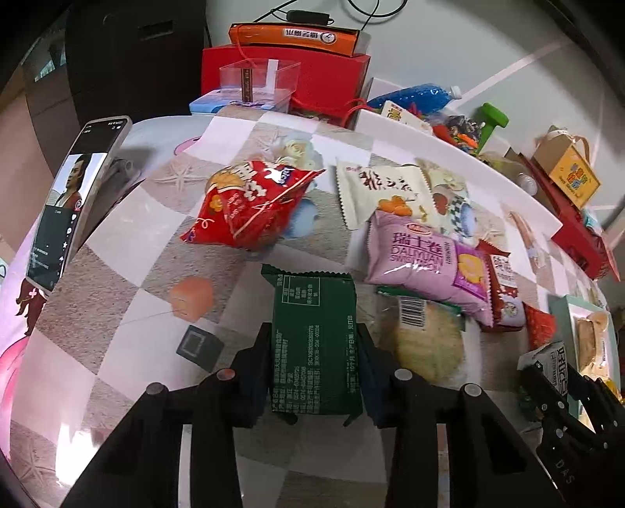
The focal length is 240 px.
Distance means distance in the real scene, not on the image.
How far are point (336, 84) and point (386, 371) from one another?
16.21 inches

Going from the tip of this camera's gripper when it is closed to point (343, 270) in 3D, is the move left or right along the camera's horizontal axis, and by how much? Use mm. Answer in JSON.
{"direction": "right", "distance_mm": 22}

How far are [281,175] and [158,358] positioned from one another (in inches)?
5.07

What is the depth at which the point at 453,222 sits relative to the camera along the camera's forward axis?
0.672 feet

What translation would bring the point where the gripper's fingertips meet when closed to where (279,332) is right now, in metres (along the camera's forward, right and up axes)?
(-0.027, -0.014, 0.007)

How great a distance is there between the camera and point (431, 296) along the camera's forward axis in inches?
5.47

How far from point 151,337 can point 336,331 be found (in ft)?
0.351

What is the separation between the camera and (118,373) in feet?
0.321

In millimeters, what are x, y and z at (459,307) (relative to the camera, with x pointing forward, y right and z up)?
(140, 101, -26)

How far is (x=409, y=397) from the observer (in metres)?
0.064

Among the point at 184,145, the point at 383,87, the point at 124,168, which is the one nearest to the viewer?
the point at 124,168

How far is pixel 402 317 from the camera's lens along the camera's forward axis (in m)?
0.127

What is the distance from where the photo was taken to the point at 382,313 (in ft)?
0.489

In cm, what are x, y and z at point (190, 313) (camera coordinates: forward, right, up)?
(12.8, -7.2, -2.7)

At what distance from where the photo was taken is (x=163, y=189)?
164 millimetres

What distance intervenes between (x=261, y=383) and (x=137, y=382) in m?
0.087

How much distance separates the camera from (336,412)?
0.086 metres

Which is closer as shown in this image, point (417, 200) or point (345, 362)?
point (345, 362)

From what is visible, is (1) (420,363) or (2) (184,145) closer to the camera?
(1) (420,363)

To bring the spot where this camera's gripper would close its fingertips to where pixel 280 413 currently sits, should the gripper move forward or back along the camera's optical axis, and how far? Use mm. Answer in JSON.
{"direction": "back", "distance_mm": 43}

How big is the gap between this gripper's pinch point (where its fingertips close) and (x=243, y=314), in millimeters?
40

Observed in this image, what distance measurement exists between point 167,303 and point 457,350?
0.179m

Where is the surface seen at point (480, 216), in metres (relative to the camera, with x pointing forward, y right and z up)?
(0.214, 0.188, 0.058)

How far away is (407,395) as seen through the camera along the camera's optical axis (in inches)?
2.56

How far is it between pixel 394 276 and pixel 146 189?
0.641 ft

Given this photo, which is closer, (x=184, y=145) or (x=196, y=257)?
(x=196, y=257)

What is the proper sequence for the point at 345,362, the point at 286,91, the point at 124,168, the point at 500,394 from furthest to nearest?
the point at 286,91 → the point at 124,168 → the point at 500,394 → the point at 345,362
